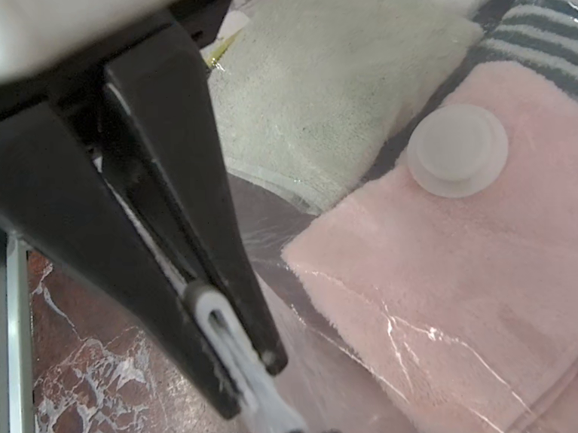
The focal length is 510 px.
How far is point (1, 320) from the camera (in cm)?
37.4
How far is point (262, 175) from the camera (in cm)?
33.1
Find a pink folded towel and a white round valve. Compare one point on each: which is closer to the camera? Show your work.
Pink folded towel: at (503, 303), depth ≈ 23.6 cm
White round valve: at (457, 149), depth ≈ 28.0 cm
Comparison: 23.6 < 28.0
Closer: pink folded towel
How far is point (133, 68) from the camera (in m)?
0.105
